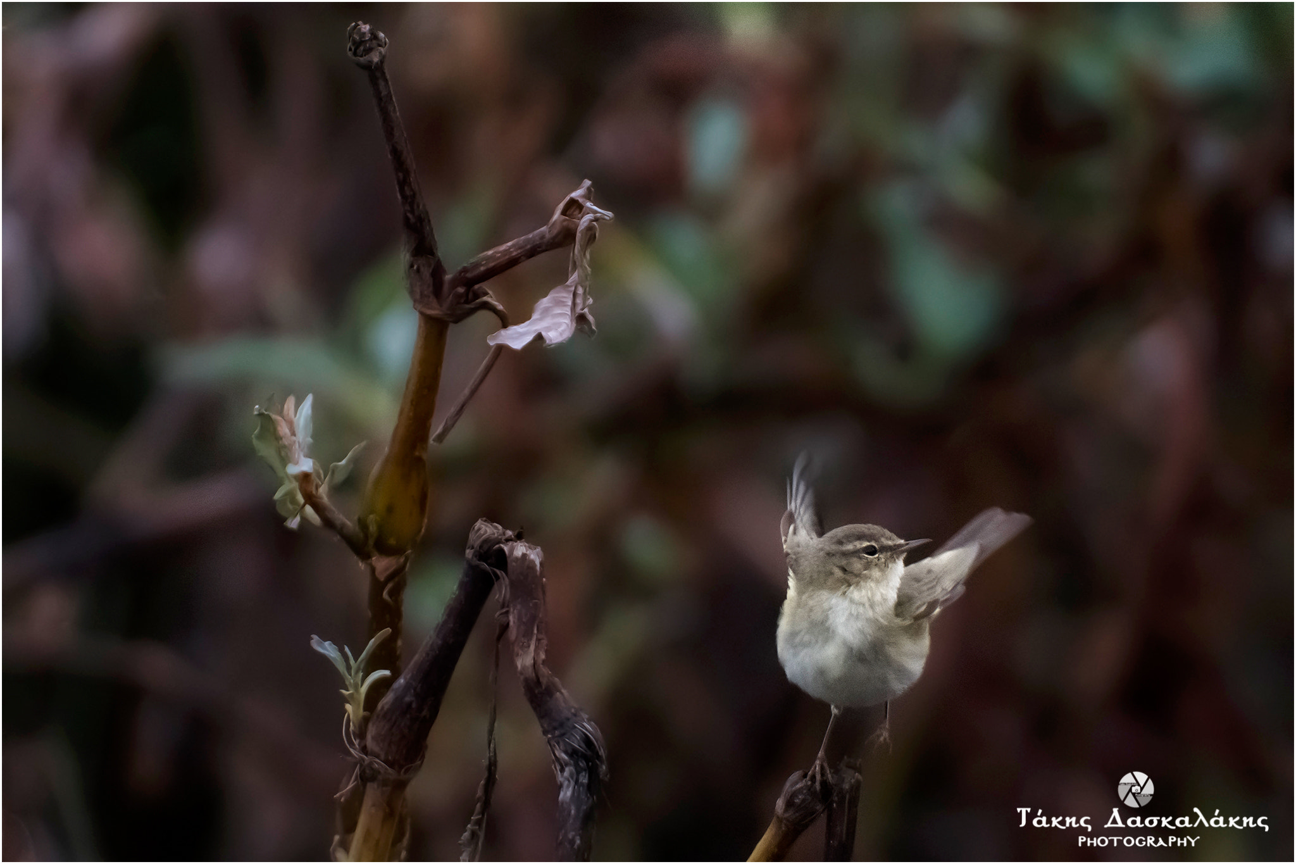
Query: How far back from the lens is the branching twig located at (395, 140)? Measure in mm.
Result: 385 mm
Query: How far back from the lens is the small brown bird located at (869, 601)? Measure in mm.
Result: 497 mm
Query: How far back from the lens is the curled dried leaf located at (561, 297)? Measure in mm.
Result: 401 mm
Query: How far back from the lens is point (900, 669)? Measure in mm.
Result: 474 mm
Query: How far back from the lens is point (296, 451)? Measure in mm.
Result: 409 mm
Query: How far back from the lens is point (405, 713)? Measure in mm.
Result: 403 mm
